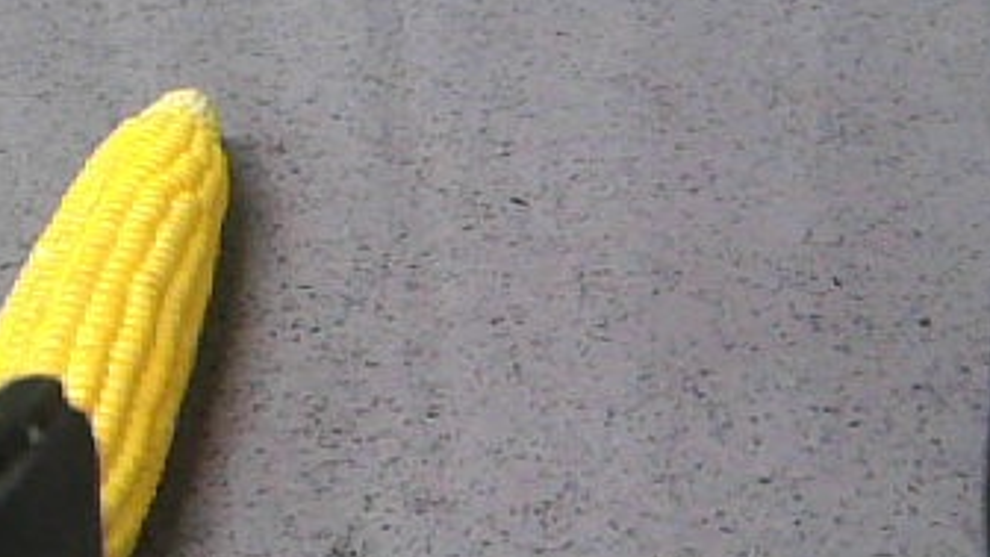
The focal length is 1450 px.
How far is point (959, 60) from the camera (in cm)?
50.3
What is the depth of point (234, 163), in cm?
47.4
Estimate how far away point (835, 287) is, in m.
0.41
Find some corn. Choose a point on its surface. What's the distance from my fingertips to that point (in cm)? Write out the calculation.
Where the fingertips would meet: pixel (561, 470), depth ≈ 11.7 cm
Corn: pixel (104, 310), depth ≈ 35.5 cm
Forward = object depth − fingertip depth = 35.5 − 11.7 = 23.8 cm
Right of the fingertips ≈ -10.5 cm
Down from the fingertips ≈ 2.6 cm
Straight-line distance = √(forward² + right² + down²) = √(23.8² + (-10.5)² + 2.6²) = 26.1 cm
